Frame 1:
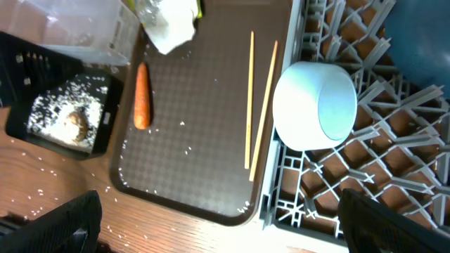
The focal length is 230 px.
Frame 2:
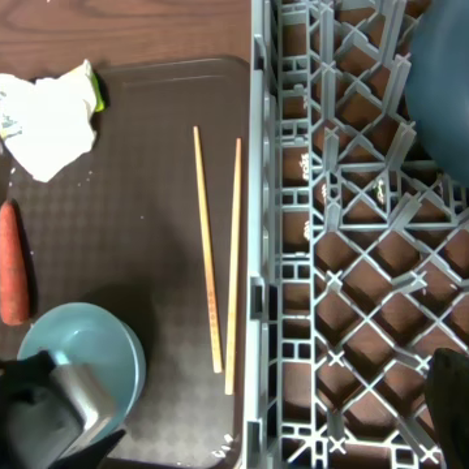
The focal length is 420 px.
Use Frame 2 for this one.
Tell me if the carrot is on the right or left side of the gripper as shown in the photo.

left

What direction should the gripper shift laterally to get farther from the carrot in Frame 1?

right

